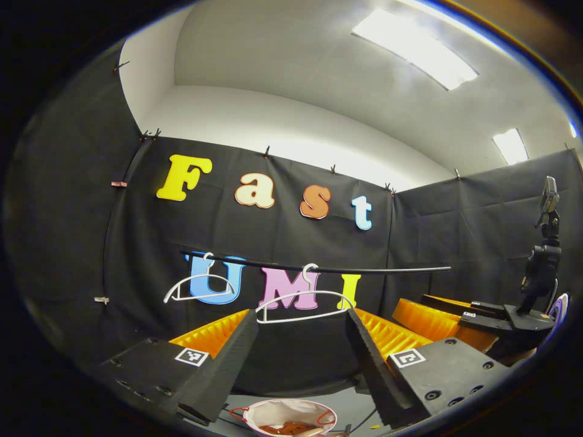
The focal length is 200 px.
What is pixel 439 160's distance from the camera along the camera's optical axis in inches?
88.90

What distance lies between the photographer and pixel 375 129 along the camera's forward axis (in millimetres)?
2058

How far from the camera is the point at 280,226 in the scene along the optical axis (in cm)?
109.9

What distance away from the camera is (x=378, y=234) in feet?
3.704

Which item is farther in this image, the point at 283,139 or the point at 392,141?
the point at 392,141

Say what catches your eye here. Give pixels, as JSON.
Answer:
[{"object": "black rail", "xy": [376, 271]}, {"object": "white hamper", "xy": [255, 413]}]

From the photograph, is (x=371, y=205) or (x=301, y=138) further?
(x=301, y=138)

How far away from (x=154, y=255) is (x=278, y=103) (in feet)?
6.568

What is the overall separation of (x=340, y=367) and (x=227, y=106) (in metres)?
2.678

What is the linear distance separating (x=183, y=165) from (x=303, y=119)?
1.419 meters

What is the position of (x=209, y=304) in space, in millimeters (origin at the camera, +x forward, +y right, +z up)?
(876, -442, -513)

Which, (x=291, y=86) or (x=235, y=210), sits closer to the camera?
(x=235, y=210)

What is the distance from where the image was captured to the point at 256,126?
1.618 meters

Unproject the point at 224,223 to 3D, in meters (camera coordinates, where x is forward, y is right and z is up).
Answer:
(1.005, -0.363, -0.027)

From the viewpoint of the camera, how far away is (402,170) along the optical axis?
1.965 metres

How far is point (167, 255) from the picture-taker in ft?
2.860

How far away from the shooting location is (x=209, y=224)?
0.978 m

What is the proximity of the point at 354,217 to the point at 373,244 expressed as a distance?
0.775 ft
